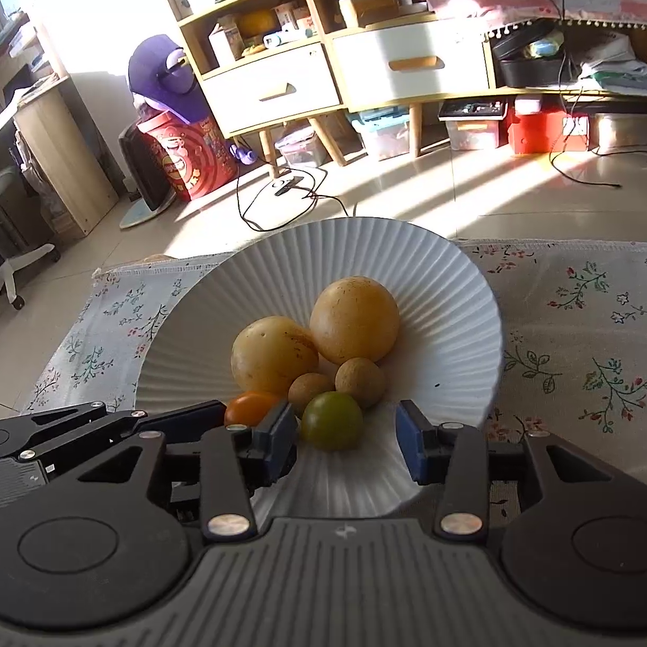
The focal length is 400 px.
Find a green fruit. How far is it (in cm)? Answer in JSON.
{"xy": [333, 421], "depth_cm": 17.0}
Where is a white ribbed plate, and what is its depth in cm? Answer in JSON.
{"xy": [443, 287], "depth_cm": 21.4}
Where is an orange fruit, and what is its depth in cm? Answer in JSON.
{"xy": [249, 408], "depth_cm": 17.9}
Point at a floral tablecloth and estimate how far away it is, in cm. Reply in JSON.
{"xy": [638, 340], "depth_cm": 18.5}
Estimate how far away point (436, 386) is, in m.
0.18
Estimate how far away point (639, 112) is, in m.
0.73
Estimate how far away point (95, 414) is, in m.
0.16
